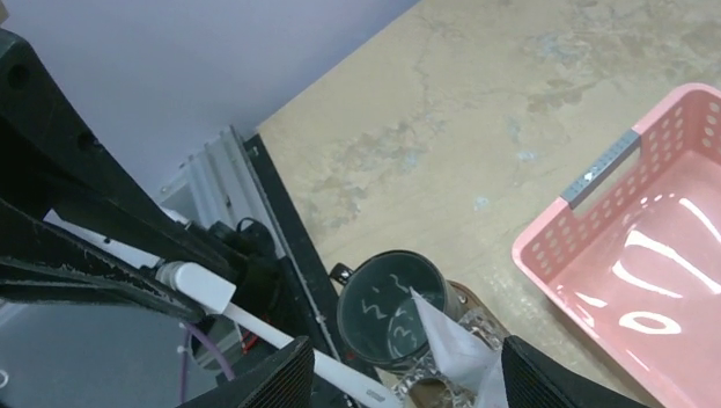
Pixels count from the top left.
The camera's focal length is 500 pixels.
Q1. Now determine: the surface at (234, 15) or the surface at (589, 259), which is farther from the camera?
A: the surface at (589, 259)
B: the surface at (234, 15)
A1. B: the surface at (234, 15)

Q2. Which object, the surface at (612, 374) or the surface at (507, 58), has more distance to the camera?
A: the surface at (507, 58)
B: the surface at (612, 374)
A2. A: the surface at (507, 58)

Q3. Distance from camera: which is greater, the surface at (330, 56) or the surface at (348, 194)?
A: the surface at (348, 194)
B: the surface at (330, 56)
A3. B: the surface at (330, 56)

Q4. Camera distance of the surface at (219, 1)?
A: 439mm
B: 655mm
A4. B: 655mm

Q5. Estimate the real-world distance between the surface at (219, 1) and the surface at (234, 15).
A: 94mm
B: 25mm
C: 39mm
D: 60mm
A5. B: 25mm

